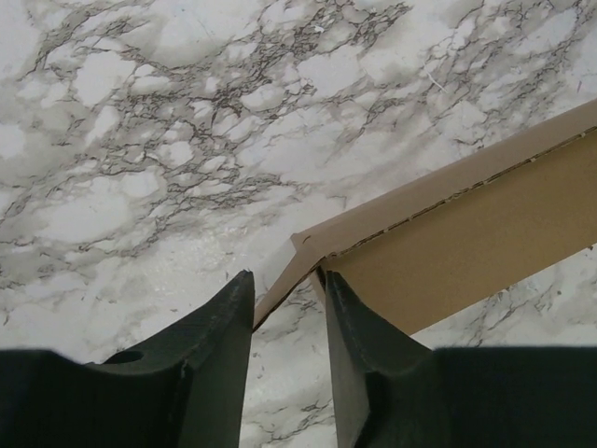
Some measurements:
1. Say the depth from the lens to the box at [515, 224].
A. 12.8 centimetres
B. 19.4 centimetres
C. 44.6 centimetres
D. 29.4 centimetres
B.
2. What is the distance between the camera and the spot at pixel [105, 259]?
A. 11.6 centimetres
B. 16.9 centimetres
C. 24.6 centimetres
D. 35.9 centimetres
D.
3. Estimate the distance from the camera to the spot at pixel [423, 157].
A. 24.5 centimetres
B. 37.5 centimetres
B.
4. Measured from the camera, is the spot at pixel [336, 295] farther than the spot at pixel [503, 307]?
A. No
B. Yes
A.
